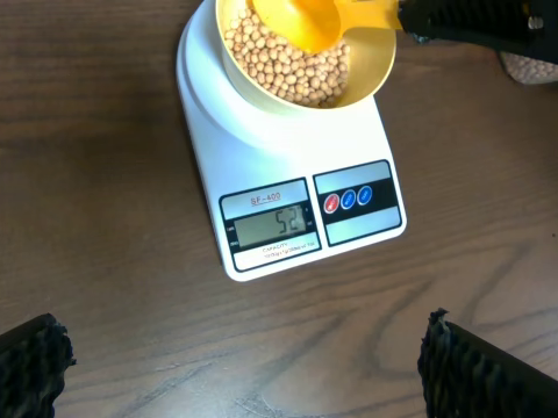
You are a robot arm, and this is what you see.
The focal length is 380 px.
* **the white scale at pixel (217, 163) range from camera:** 26.2 cm
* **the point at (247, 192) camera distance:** 26.7 cm
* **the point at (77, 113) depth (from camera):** 26.0 cm
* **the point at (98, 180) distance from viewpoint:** 25.7 cm
